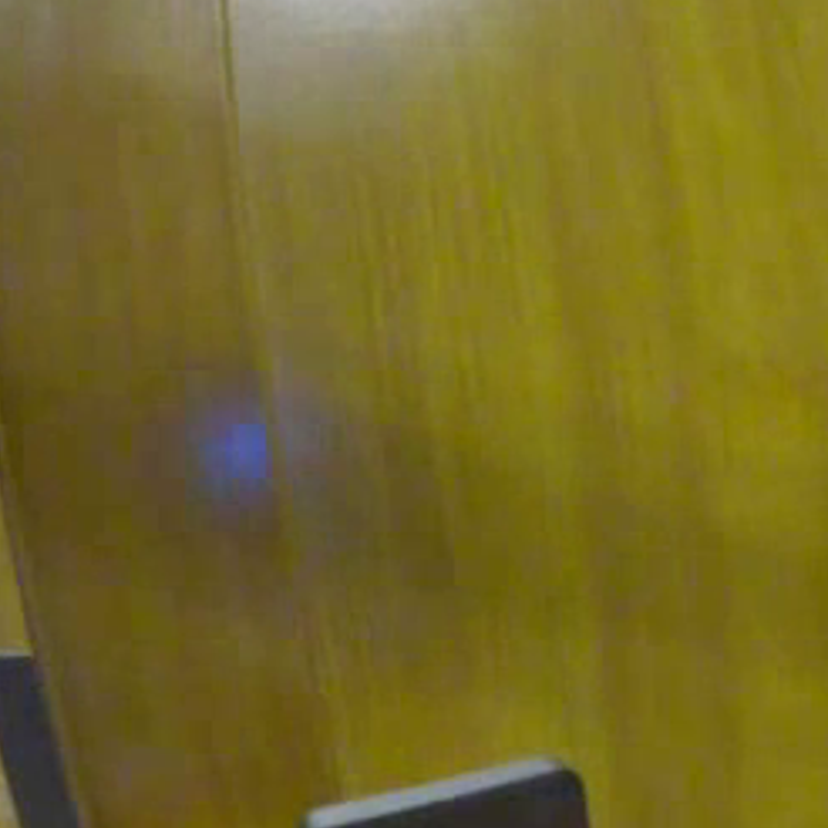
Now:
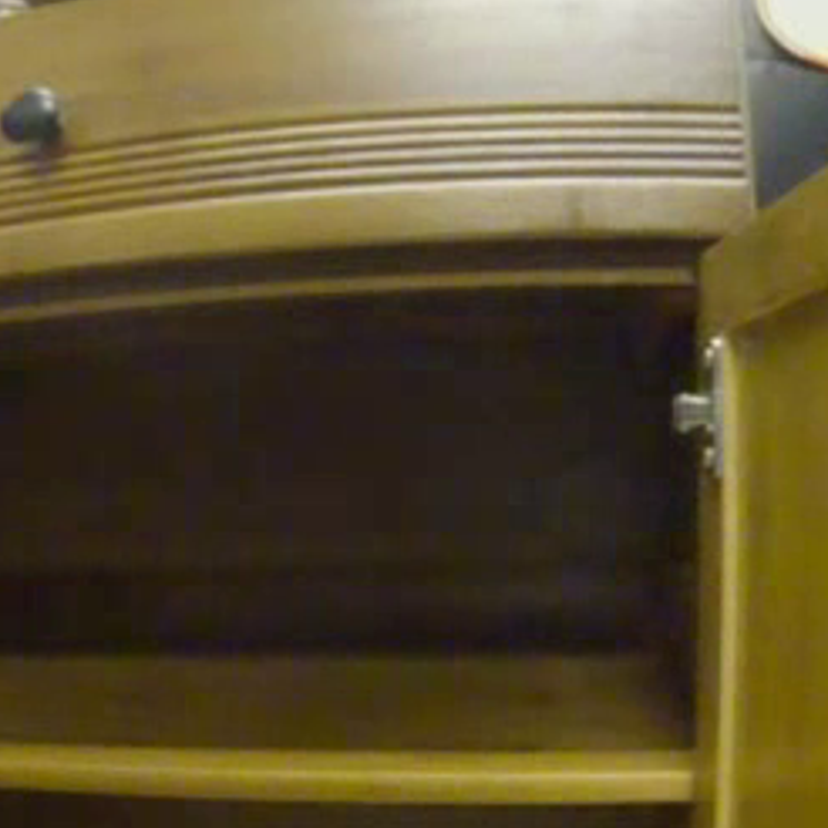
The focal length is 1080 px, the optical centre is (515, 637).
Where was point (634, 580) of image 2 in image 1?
out of view
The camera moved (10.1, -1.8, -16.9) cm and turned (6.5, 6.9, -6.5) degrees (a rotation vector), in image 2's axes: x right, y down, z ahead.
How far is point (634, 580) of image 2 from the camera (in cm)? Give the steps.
Same point in image 1: out of view, so can't triangulate
Depth ≈ 78.2 cm
